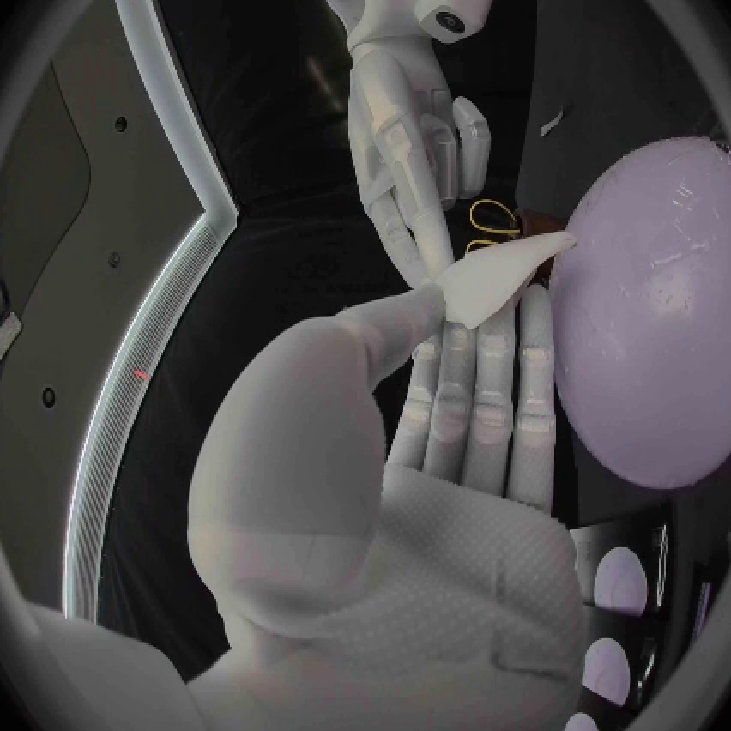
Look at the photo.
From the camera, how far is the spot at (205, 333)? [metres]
1.058 m.
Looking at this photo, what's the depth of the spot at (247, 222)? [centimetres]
140.5 cm.
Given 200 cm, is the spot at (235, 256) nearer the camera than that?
Yep.
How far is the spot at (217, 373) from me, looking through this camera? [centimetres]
92.7 cm.
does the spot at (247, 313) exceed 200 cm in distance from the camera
Nope.
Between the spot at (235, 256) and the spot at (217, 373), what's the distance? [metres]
0.675 m.
